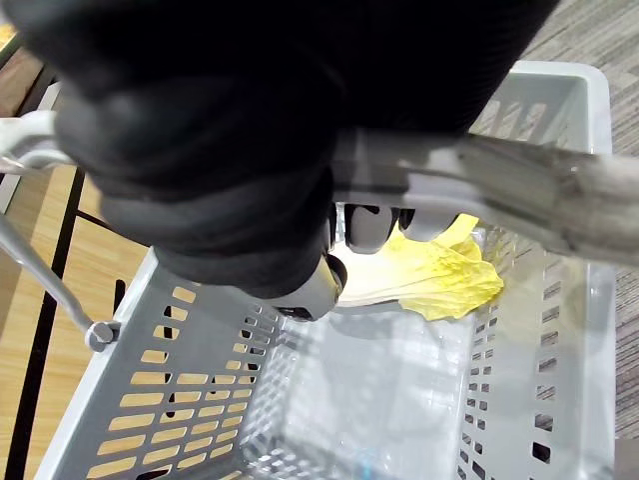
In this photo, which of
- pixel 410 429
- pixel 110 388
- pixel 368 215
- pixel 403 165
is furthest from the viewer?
pixel 410 429

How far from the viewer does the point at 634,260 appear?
2.37 inches

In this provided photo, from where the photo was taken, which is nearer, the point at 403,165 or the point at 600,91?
the point at 403,165

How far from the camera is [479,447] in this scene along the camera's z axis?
230mm

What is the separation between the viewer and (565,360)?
14.2 centimetres

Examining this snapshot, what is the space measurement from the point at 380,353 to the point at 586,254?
0.284 meters

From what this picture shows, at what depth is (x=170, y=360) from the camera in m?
0.241

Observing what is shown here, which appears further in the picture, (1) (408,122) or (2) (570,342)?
(2) (570,342)

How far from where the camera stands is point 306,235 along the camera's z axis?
0.220ft

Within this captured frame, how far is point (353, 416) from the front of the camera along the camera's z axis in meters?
0.317

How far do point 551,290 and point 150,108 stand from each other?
211 millimetres

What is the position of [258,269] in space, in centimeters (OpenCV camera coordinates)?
(-1.2, 0.4, 6.9)

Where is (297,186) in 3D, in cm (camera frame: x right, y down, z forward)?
(-0.3, -1.2, 5.7)

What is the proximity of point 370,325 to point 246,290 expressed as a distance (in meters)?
0.281

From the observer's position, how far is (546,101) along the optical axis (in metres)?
0.203

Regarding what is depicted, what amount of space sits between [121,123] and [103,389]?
0.211 meters

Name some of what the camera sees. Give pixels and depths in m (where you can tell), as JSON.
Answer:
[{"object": "yellow-white cabbage leaf", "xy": [439, 279], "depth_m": 0.293}, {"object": "pale grey slotted basket", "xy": [179, 401]}]

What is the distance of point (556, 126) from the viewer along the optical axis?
0.209 meters
